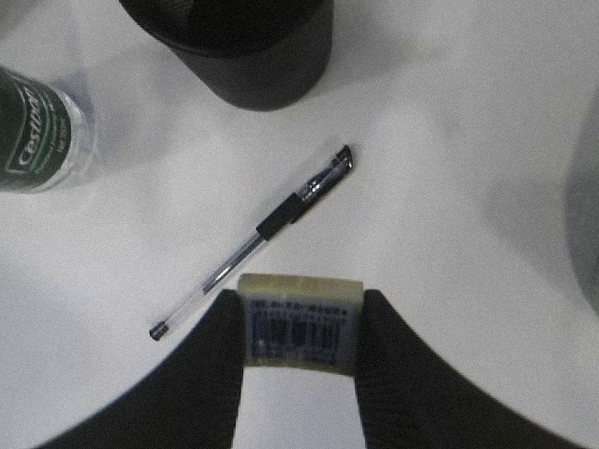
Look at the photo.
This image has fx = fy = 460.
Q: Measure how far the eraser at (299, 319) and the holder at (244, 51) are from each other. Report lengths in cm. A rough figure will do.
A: Roughly 10 cm in a straight line.
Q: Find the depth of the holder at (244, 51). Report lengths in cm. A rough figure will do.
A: 16 cm or so.
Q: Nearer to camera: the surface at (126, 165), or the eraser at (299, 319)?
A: Looks like the eraser at (299, 319).
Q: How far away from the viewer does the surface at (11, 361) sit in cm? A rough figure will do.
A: 27 cm.
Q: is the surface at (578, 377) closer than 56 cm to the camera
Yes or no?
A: Yes
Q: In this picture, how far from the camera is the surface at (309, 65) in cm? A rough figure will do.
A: About 22 cm from the camera.
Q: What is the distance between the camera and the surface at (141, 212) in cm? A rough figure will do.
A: I'd say 27 cm.
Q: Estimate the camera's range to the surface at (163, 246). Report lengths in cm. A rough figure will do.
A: The surface at (163, 246) sits about 26 cm away.
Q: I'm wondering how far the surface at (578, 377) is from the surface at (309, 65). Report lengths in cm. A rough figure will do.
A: Looks like 22 cm.
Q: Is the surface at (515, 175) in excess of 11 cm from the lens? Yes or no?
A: Yes
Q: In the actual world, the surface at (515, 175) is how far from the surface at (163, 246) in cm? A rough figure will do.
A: 20 cm
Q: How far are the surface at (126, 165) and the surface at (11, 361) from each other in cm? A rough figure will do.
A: About 13 cm, straight-line.
